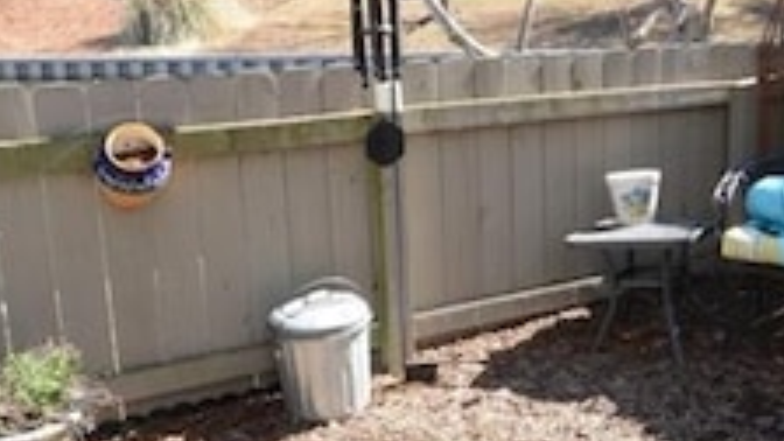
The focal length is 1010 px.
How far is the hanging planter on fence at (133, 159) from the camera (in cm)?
323.2
